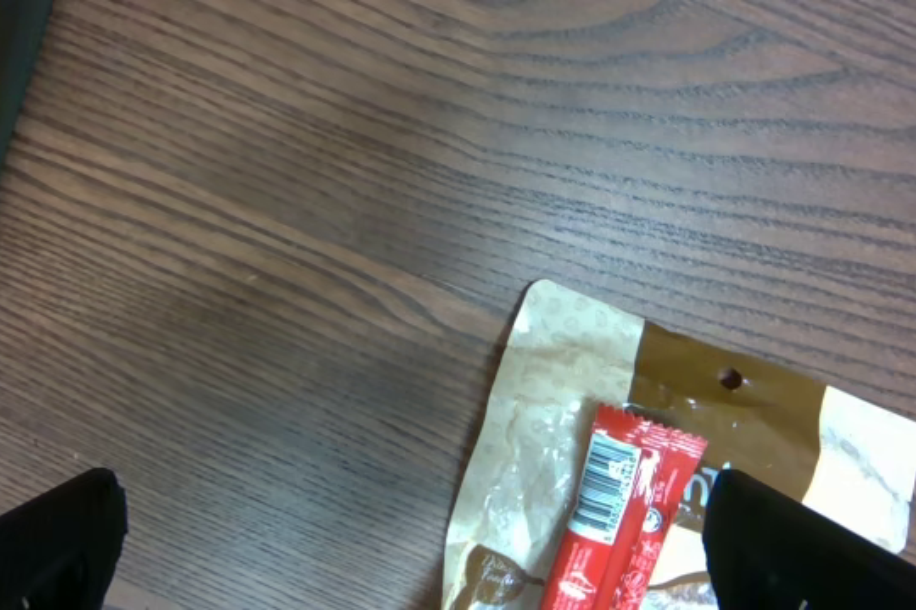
Prompt: Tapping the red wrapper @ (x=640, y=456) on its left side as the camera sees it: will that move the red wrapper away from the brown snack pouch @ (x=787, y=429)?
Response: No.

Prompt: Which side edge of the image is the brown snack pouch not nearer to than the red wrapper, right or left?
Response: Left.

